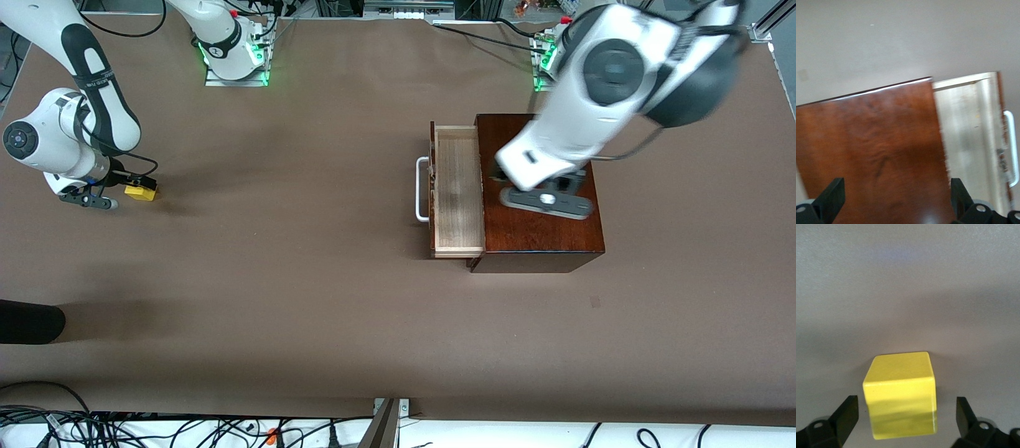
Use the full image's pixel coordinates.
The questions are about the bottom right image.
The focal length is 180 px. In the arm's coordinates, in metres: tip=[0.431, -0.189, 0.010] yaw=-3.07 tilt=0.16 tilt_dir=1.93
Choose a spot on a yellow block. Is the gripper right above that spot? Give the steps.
Yellow block: at (901, 394)
Going straight down, the gripper lands at: (908, 402)
Gap right in the picture: about -0.004 m
Gap up in the picture: about 0.028 m
Picture right, in the arm's axes = (cos(yaw), sin(yaw)) = (cos(-3.07), sin(-3.07)) = (-0.997, -0.072)
Picture up, in the arm's axes = (-sin(yaw), cos(yaw)) = (0.072, -0.997)
Move = gap right * picture right + gap up * picture up = -0.004 * (-0.997, -0.072) + 0.028 * (0.072, -0.997) = (0.006, -0.028) m
New position = tip + move = (0.431, -0.189) + (0.006, -0.028) = (0.437, -0.217) m
Distance to move = sqrt(0.006^2 + (-0.028)^2) = 0.029 m
Lined up (within 0.02 m)? 0.029 >= 0.02, so no
